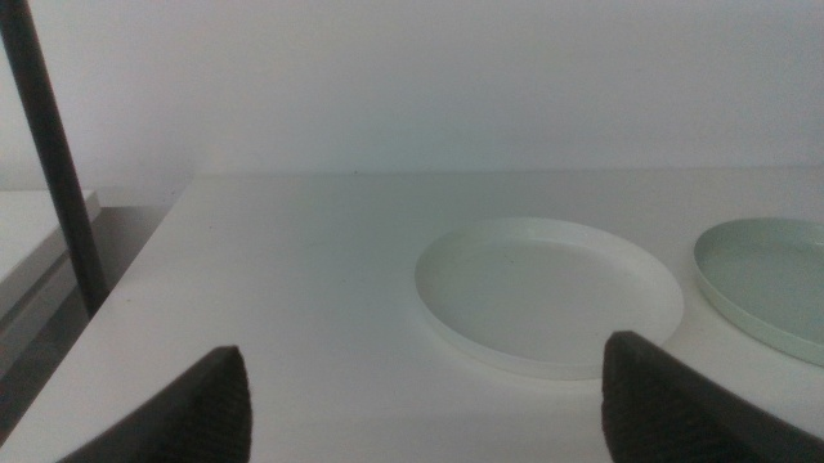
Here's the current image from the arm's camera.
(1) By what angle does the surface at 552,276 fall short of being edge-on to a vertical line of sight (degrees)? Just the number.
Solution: 90
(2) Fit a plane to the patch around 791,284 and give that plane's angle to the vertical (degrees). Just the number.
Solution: 89
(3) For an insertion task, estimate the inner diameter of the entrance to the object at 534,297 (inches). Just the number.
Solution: 7
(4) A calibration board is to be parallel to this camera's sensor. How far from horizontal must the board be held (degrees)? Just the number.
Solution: 62
